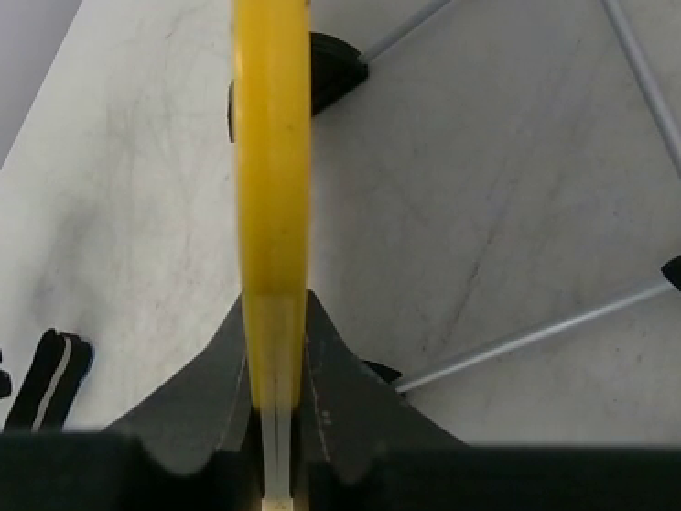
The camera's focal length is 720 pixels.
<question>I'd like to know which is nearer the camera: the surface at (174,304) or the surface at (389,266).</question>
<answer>Pretty sure it's the surface at (389,266).</answer>
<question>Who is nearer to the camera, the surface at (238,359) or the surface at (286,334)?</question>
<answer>The surface at (286,334) is nearer the lens.</answer>
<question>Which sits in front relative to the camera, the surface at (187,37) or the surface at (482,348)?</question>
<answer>The surface at (482,348).</answer>
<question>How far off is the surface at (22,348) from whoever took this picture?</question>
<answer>The surface at (22,348) sits about 48.1 centimeters away.</answer>
